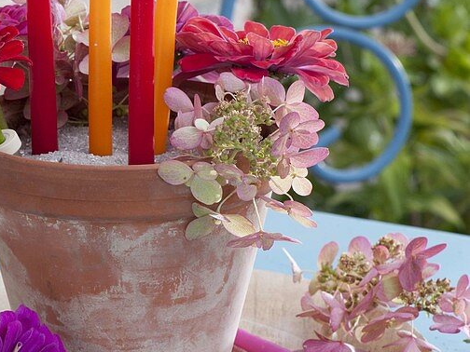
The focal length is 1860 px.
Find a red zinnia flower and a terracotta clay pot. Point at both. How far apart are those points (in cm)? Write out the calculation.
Red zinnia flower: at (260, 53), depth ~ 85.6 cm
Terracotta clay pot: at (114, 277), depth ~ 86.8 cm
Offset across the image ~ 12.4 cm
Depth offset = 86.8 - 85.6 = 1.2 cm
Total distance = sqrt(offset across the image**2 + depth offset**2) = sqrt(12.4**2 + 1.2**2) = 12.5 cm
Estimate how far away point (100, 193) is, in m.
0.841
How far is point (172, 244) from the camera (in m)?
0.864
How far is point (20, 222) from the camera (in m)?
0.870
